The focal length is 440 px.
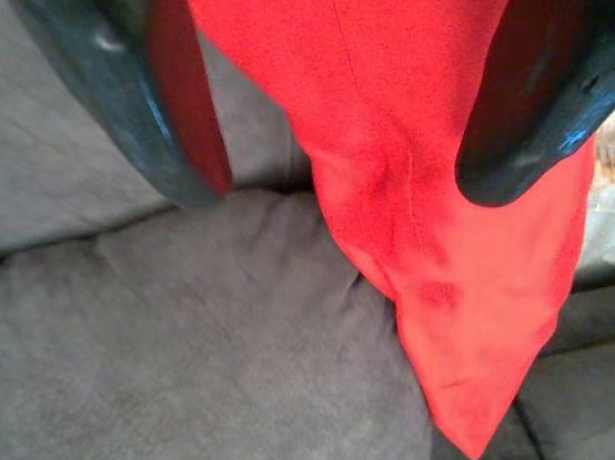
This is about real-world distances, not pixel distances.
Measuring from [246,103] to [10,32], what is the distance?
0.108 meters

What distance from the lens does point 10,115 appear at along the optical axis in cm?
20.7

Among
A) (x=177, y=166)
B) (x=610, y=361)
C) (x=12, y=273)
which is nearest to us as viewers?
(x=177, y=166)

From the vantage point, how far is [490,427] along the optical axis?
0.301m

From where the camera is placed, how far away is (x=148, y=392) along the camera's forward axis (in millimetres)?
222

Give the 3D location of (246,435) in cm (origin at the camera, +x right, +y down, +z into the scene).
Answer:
(-3.0, 10.3, 22.5)

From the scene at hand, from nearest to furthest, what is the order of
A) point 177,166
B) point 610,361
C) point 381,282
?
point 177,166 < point 381,282 < point 610,361

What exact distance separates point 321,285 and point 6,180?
6.82 inches

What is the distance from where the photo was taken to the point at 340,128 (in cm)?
14.4

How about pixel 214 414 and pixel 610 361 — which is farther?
pixel 610 361

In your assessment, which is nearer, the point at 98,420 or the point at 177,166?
the point at 177,166

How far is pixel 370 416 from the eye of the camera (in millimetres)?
246

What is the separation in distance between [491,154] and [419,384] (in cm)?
21.4

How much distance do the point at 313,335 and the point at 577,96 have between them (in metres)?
0.181

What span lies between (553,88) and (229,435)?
21.8 cm

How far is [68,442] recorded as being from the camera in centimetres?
23.0

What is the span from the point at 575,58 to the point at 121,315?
0.733 ft

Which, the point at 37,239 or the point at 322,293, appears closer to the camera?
the point at 322,293

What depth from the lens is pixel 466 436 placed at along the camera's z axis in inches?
11.92

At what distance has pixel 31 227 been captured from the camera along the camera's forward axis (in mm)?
259

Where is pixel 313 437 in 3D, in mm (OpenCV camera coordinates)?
(3, 108, 232)

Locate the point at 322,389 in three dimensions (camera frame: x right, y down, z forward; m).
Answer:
(0.008, 0.082, 0.227)

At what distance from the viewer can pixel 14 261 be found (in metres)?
0.253
